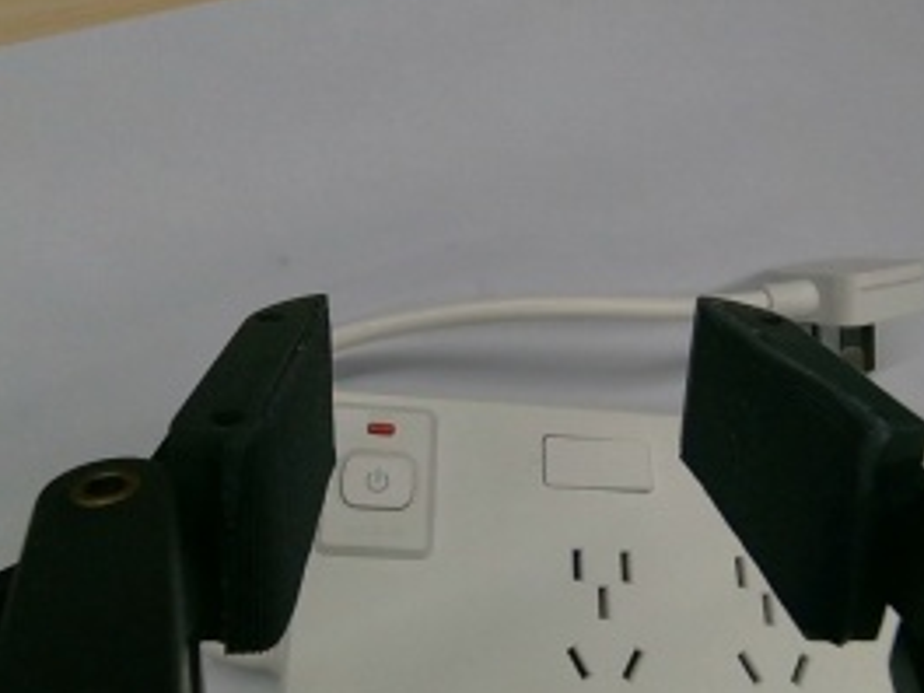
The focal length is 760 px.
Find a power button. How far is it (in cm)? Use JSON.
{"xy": [379, 477], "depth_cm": 19.0}
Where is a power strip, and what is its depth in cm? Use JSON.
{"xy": [544, 614], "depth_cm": 18.6}
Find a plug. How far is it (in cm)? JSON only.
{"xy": [873, 288], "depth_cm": 22.6}
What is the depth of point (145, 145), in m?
0.25
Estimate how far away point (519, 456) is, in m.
0.20
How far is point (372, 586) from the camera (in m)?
0.18
